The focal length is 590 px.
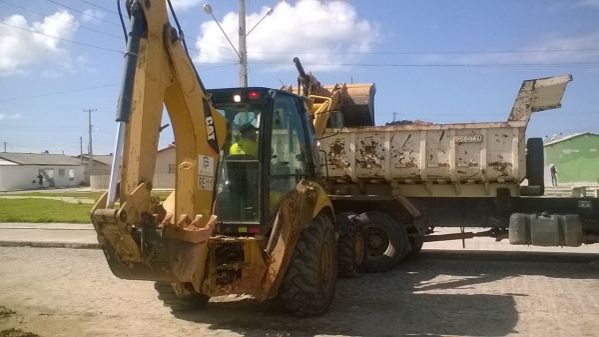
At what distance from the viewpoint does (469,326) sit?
649cm

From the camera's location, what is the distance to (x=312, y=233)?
264 inches

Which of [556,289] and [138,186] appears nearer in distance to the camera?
[138,186]

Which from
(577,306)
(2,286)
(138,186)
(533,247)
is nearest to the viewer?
(138,186)

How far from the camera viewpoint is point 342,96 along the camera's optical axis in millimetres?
11547

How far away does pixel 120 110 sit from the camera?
16.6 feet

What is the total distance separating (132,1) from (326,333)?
384 cm

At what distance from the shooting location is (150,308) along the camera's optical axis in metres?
7.64

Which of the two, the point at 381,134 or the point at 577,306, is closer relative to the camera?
the point at 577,306

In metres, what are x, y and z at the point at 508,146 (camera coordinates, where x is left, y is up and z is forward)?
(-3.61, 0.38, 10.09)

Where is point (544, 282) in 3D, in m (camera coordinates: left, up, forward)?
(-3.82, -1.77, 9.12)

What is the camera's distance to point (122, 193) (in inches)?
196

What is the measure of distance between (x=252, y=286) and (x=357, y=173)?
5308 mm

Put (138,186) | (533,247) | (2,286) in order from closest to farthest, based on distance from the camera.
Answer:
(138,186) → (2,286) → (533,247)

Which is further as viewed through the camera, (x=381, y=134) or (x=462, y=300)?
(x=381, y=134)

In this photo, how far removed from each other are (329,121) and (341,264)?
123 inches

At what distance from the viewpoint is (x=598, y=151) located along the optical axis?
47219 millimetres

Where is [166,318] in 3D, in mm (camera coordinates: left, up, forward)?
(1609, -1808, 7066)

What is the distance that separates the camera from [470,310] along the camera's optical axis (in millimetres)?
7246

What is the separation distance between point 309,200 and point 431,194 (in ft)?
15.6

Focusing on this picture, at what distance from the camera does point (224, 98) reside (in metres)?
6.79

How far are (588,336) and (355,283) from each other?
12.6 ft

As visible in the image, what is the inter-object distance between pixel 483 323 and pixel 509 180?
423 cm
